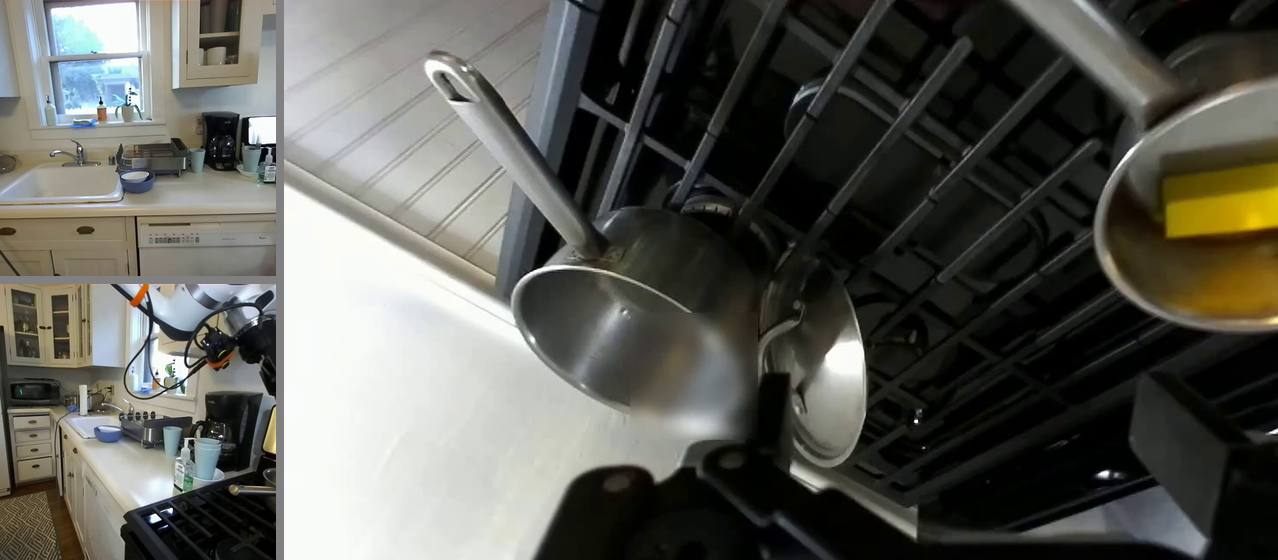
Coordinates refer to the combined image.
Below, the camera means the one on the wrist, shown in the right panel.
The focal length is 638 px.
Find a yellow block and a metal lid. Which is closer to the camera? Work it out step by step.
Yellow block: pixel (1250, 200), depth ≈ 35.3 cm
Metal lid: pixel (837, 365), depth ≈ 50.4 cm
Comparison: 35.3 < 50.4
Closer: yellow block
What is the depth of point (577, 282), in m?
0.568
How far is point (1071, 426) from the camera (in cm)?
59.6
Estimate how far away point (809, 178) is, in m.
0.465
